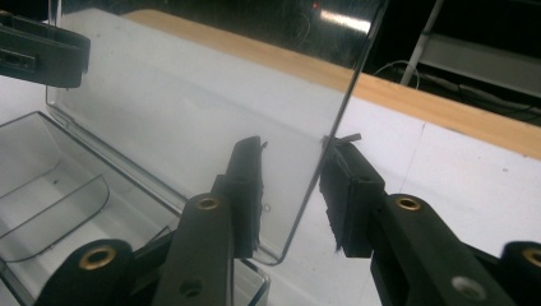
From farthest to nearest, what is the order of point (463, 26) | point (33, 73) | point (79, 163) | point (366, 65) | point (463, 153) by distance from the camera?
point (366, 65), point (463, 26), point (463, 153), point (79, 163), point (33, 73)

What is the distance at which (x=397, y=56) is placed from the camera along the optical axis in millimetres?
1426

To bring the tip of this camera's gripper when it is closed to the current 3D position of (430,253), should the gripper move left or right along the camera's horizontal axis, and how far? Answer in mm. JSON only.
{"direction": "right", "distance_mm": 23}

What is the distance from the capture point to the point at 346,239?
8.0 centimetres

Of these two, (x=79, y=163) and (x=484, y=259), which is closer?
(x=484, y=259)

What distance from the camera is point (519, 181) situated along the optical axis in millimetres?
209

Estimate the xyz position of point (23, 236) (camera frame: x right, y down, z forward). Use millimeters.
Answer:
(-124, 42, 139)

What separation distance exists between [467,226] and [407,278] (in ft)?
0.53

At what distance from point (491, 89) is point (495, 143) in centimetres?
163.5

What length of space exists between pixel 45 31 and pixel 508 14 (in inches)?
59.95

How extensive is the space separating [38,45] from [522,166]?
13.29 inches

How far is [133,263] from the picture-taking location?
0.06 meters

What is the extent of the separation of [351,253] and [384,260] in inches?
0.55

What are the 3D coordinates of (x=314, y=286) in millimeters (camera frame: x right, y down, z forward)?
(24, 70, 146)

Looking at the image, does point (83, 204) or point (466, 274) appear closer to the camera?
point (466, 274)

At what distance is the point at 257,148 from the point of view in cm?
9.5

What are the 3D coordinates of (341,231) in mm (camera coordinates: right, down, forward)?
(21, 23, 82)

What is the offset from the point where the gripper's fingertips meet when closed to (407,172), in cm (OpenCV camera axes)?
(9.6, 0.6, 9.8)

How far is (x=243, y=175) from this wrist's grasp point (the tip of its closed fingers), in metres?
0.04

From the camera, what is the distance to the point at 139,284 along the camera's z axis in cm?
5.6

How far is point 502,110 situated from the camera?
1.48m

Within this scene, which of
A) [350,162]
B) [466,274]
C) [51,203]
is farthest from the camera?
[51,203]

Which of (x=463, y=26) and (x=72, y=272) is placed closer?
(x=72, y=272)

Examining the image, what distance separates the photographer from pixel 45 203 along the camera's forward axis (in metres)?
0.17

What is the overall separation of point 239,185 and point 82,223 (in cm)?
14.0

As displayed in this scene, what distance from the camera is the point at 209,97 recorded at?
0.12 meters

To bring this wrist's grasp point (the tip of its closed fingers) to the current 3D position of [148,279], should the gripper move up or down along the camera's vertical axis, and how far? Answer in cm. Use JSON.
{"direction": "down", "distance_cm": 1.8}
